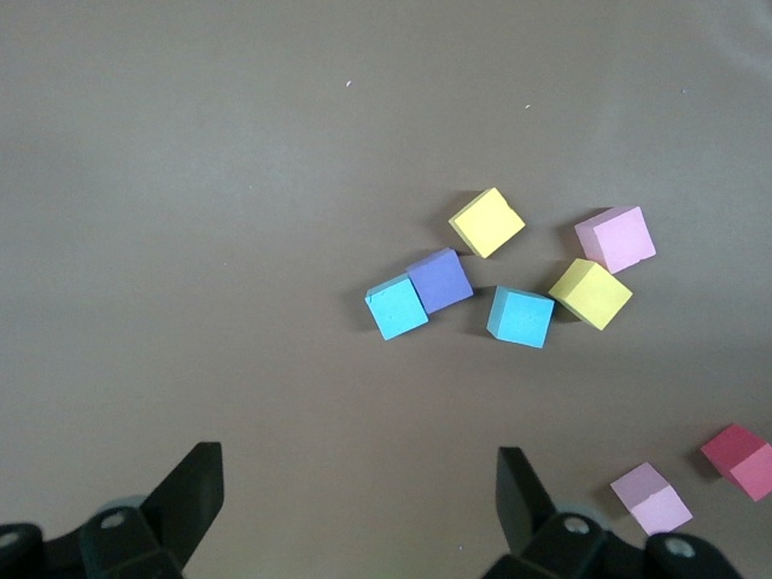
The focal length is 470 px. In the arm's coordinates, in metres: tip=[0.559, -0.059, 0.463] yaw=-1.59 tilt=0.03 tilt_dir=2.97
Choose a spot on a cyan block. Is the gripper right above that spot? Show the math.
Cyan block: pixel (395, 306)
Spot straight below the gripper: (383, 305)
Gap right in the image ≈ 0.014 m
Gap up in the image ≈ -0.003 m
Image right, in the arm's axes = (cos(yaw), sin(yaw)) = (cos(-1.59), sin(-1.59)) = (-0.019, -1.000)
Image up, in the arm's axes = (-sin(yaw), cos(yaw)) = (1.000, -0.019)
Move = gap right × image right + gap up × image up = 0.014 × (-0.019, -1.000) + (-0.003) × (1.000, -0.019) = (-0.003, -0.014) m
Target = tip + move = (0.559, -0.059) + (-0.003, -0.014) = (0.556, -0.073) m
Distance to move = √((-0.003)² + (-0.014)²) = 0.014 m
Lined up (within 0.02 m)? 0.014 < 0.02, so yes
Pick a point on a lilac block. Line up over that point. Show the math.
Lilac block: pixel (438, 276)
Spot straight below the gripper: (383, 305)
Gap right in the image ≈ 0.066 m
Gap up in the image ≈ 0.033 m
Image right, in the arm's axes = (cos(yaw), sin(yaw)) = (cos(-1.59), sin(-1.59)) = (-0.019, -1.000)
Image up, in the arm's axes = (-sin(yaw), cos(yaw)) = (1.000, -0.019)
Move = gap right × image right + gap up × image up = 0.066 × (-0.019, -1.000) + 0.033 × (1.000, -0.019) = (0.032, -0.067) m
Target = tip + move = (0.559, -0.059) + (0.032, -0.067) = (0.591, -0.126) m
Distance to move = √(0.032² + (-0.067)²) = 0.074 m
Lined up before the move (within 0.02 m)? 0.074 ≥ 0.02, so no
